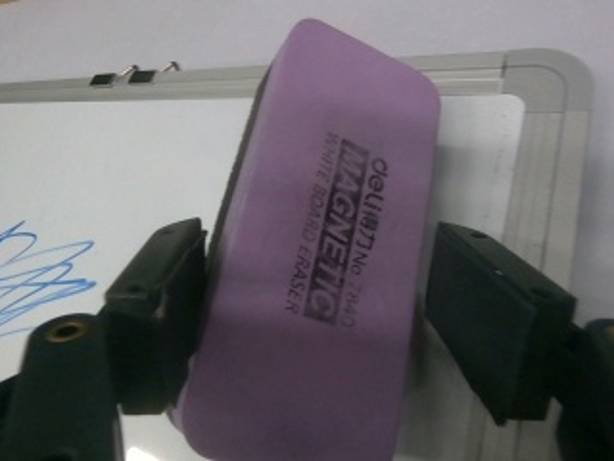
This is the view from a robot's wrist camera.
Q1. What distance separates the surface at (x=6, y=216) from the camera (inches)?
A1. 8.7in

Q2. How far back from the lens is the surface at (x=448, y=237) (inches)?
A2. 3.7in

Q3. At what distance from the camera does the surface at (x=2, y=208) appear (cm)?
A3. 22.5cm

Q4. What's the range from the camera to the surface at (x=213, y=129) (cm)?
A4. 18.6cm

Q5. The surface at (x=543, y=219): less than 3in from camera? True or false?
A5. false

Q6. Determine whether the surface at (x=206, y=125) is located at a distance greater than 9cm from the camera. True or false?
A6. true

